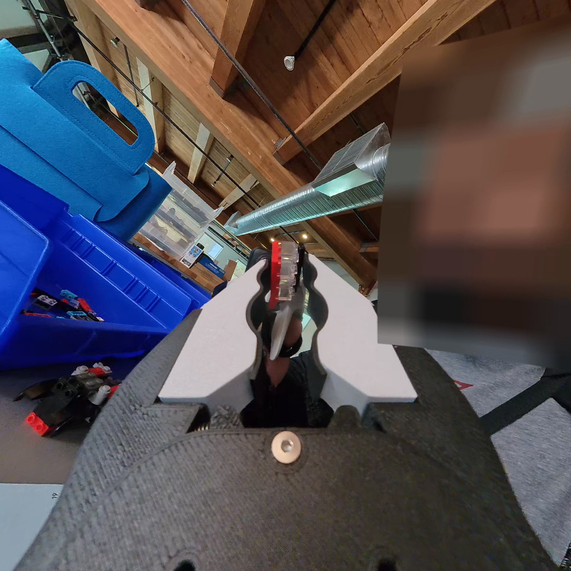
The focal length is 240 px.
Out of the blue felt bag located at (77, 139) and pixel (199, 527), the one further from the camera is the blue felt bag located at (77, 139).
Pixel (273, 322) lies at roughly 23cm from the camera.
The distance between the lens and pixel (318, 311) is 10cm.
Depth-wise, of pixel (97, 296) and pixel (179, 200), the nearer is pixel (97, 296).
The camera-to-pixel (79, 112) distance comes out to 44cm.
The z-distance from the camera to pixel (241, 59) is 290cm.
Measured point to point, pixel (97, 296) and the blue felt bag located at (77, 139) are 31cm apart.
